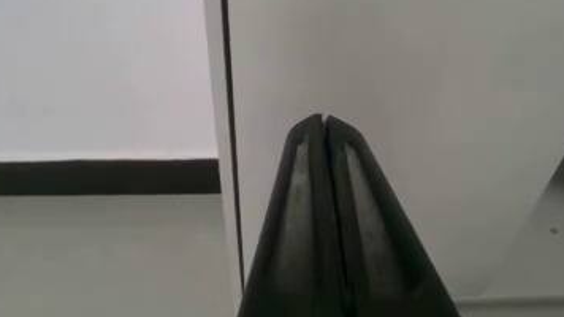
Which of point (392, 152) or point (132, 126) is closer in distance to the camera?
point (392, 152)

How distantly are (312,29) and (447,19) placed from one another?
73 mm

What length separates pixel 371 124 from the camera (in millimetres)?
330

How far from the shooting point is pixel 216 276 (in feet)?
2.25

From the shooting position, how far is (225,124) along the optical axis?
12.38 inches

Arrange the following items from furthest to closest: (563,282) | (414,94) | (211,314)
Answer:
(211,314) → (563,282) → (414,94)

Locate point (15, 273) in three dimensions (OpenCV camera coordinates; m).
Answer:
(-0.352, 0.151, 0.685)

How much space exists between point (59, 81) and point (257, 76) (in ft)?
1.41

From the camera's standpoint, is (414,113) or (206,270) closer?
(414,113)

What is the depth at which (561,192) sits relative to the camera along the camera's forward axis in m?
0.61

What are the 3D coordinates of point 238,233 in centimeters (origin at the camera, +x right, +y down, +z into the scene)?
(-3.3, 5.6, 39.5)

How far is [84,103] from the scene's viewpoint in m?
0.66

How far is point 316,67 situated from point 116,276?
1.643 feet

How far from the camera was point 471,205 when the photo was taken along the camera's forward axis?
1.314 feet

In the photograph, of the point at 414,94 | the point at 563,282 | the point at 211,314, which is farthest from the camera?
the point at 211,314

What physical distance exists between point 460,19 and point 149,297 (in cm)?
53.1

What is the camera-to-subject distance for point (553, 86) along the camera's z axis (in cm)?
32.0

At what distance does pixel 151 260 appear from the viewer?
699 millimetres

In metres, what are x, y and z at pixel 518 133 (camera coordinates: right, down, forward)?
(0.159, -0.017, 0.348)

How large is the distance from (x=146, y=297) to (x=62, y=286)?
0.368 ft

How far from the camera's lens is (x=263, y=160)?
1.124 feet

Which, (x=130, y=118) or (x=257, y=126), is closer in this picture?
(x=257, y=126)

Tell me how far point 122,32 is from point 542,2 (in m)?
0.45
